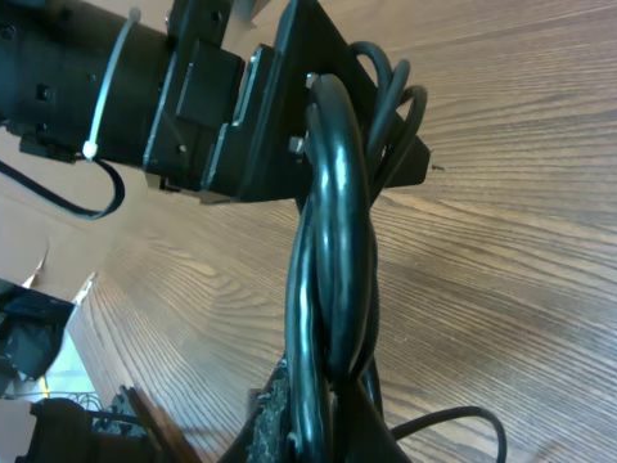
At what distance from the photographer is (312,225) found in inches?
3.08

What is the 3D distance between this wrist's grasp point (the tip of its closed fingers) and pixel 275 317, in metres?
0.390

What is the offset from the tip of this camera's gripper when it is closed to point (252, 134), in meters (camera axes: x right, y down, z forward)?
(-0.021, -0.063, 0.028)

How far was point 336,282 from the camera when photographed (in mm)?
74

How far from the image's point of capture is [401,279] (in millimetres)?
383

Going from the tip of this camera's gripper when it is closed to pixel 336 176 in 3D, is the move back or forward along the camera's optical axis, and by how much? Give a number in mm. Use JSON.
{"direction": "back", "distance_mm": 21}

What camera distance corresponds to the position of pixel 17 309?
325.9 centimetres

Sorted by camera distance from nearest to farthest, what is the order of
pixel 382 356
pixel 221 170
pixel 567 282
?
pixel 221 170 → pixel 567 282 → pixel 382 356

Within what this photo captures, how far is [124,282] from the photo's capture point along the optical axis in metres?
0.830

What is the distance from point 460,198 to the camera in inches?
14.89

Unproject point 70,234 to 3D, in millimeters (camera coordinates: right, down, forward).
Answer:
(-506, 7, 910)

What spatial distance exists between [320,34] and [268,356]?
386 millimetres

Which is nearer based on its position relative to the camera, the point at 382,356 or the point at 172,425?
the point at 382,356

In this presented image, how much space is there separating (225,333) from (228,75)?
43.8 centimetres

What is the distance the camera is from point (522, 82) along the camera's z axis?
390mm

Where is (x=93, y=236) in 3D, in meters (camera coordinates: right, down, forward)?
(-0.470, 0.010, 0.936)

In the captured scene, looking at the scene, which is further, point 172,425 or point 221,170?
point 172,425

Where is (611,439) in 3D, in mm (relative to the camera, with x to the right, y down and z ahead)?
(176, 121, 232)

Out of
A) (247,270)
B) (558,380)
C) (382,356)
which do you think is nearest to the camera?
(558,380)

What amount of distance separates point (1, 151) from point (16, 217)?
0.428ft

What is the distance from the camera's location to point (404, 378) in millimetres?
337

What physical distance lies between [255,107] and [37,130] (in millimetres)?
83

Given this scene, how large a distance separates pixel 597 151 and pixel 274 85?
0.303m

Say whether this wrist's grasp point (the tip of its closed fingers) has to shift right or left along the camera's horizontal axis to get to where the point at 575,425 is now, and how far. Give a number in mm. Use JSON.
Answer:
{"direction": "right", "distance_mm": 159}

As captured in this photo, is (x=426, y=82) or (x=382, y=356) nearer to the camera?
(x=382, y=356)

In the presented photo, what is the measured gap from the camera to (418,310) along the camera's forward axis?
1.170 ft

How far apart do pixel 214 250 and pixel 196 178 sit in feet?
1.721
